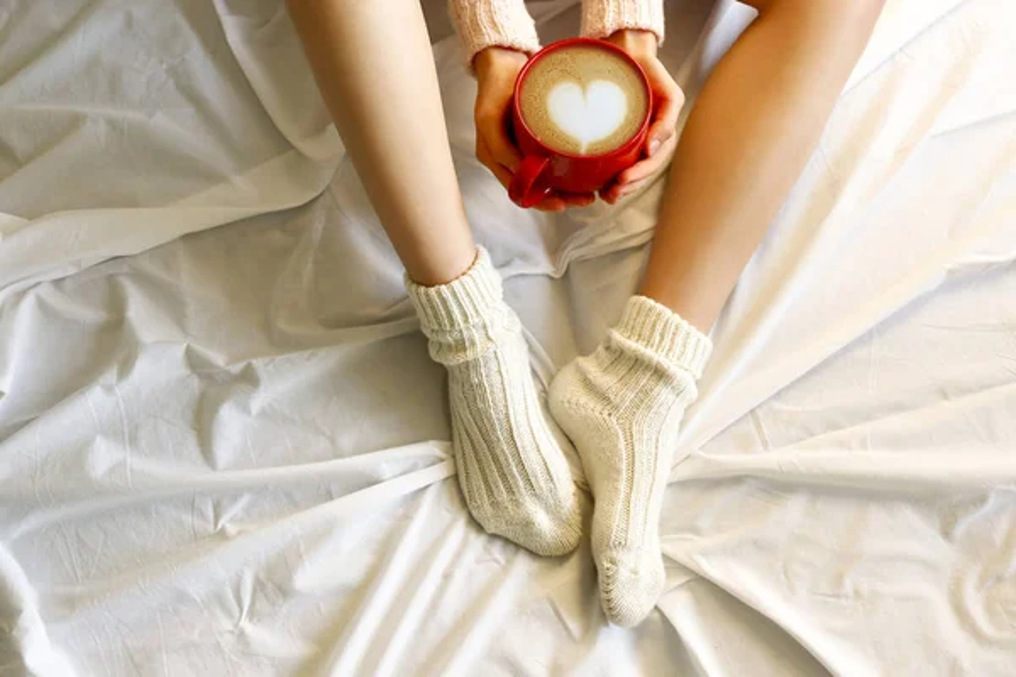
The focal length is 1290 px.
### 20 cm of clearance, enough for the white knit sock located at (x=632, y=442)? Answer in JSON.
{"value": true}

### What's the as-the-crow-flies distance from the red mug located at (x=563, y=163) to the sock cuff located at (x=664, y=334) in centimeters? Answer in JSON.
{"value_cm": 18.7}

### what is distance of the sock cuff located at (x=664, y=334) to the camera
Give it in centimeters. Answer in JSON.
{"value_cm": 104.6}

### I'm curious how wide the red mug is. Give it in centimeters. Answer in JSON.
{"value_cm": 9.1}

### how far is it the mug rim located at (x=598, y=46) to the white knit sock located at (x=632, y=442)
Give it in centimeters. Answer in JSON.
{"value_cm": 32.0}

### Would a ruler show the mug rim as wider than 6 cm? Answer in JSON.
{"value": true}

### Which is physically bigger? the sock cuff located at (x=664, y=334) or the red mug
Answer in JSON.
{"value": "red mug"}

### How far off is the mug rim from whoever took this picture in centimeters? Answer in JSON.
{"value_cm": 93.7}

